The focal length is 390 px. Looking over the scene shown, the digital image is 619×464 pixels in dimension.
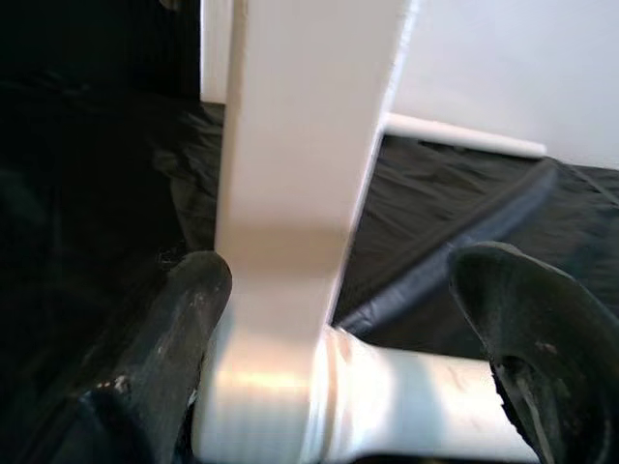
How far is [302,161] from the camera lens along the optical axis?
3.61 inches

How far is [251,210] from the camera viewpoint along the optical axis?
0.097m

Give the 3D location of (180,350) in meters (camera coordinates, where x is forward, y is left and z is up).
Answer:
(0.068, 0.023, -0.022)

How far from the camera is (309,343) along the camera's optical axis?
0.371ft

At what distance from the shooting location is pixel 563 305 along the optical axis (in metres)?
0.065

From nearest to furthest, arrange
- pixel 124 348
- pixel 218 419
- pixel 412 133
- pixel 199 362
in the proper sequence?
1. pixel 124 348
2. pixel 199 362
3. pixel 218 419
4. pixel 412 133

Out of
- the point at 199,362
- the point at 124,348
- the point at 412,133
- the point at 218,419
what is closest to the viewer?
the point at 124,348

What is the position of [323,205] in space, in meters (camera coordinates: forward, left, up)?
(0.097, -0.003, 0.005)

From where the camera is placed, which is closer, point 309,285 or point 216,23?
point 309,285

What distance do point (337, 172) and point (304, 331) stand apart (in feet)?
0.154

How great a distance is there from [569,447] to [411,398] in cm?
7.1

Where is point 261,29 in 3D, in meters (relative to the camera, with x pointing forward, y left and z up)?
(0.079, 0.010, 0.040)

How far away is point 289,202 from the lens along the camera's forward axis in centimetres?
9.6

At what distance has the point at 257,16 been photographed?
78 millimetres

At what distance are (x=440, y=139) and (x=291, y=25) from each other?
0.521 m

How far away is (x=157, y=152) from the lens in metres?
0.405

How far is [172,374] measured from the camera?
0.066 m

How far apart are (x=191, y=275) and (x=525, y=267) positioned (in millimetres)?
67

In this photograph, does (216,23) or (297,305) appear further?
(216,23)

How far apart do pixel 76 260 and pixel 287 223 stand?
18.8 cm

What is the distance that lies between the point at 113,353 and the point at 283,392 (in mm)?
68

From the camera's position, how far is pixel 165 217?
292 mm
